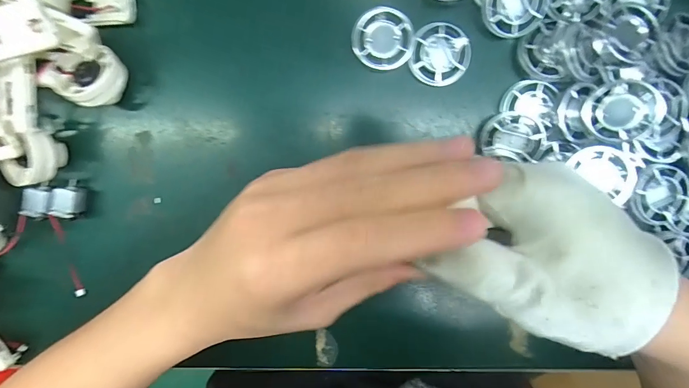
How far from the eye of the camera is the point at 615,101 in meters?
0.230

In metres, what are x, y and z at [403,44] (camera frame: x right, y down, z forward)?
(0.039, -0.098, 0.236)

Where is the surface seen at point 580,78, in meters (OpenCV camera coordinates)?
(0.152, -0.075, 0.232)

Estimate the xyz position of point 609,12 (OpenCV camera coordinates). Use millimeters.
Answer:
(170, -117, 231)

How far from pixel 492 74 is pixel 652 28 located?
9.4 cm

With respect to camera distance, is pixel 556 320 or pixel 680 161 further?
pixel 680 161

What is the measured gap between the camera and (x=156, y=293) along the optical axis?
0.631 ft

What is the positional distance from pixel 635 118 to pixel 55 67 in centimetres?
36.9

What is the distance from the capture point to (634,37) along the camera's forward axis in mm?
227

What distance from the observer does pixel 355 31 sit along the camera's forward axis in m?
0.234

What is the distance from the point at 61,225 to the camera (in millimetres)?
258

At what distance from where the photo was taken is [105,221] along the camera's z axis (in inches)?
10.58

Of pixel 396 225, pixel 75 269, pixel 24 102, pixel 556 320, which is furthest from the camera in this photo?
pixel 75 269

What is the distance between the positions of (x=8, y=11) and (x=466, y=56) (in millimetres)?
261

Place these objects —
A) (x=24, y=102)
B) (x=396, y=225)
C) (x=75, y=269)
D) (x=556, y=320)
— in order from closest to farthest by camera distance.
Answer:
(x=396, y=225)
(x=556, y=320)
(x=24, y=102)
(x=75, y=269)

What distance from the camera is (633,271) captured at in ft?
0.486

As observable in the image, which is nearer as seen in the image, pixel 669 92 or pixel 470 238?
pixel 470 238

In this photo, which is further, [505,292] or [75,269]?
[75,269]

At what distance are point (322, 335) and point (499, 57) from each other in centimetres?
23.9

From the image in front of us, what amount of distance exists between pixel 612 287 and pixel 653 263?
0.97 inches

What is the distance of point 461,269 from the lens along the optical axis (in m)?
0.150

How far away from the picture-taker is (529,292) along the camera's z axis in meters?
0.147

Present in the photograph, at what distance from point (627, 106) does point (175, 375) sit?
0.669 meters
